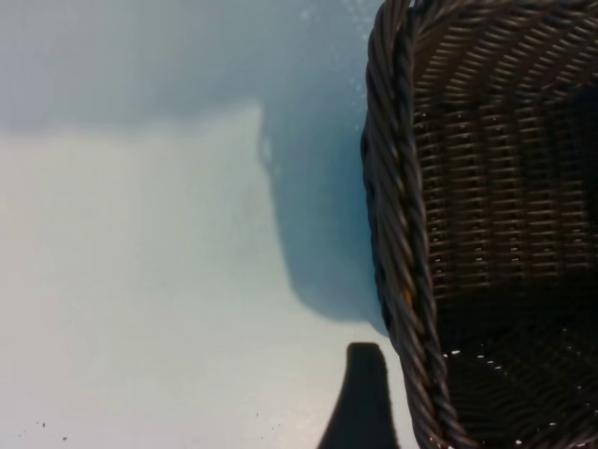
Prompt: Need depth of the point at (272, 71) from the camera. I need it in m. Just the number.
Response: 0.293

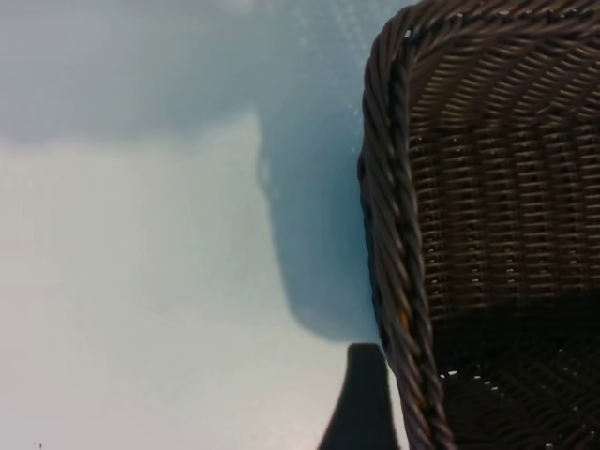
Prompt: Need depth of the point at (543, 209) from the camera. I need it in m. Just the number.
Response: 0.333

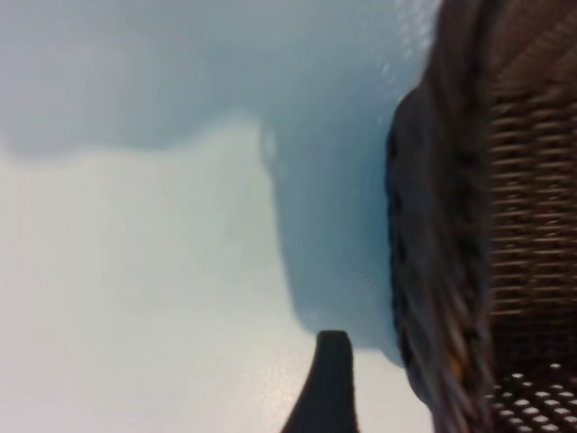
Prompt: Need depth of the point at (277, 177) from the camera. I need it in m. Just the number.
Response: 0.221

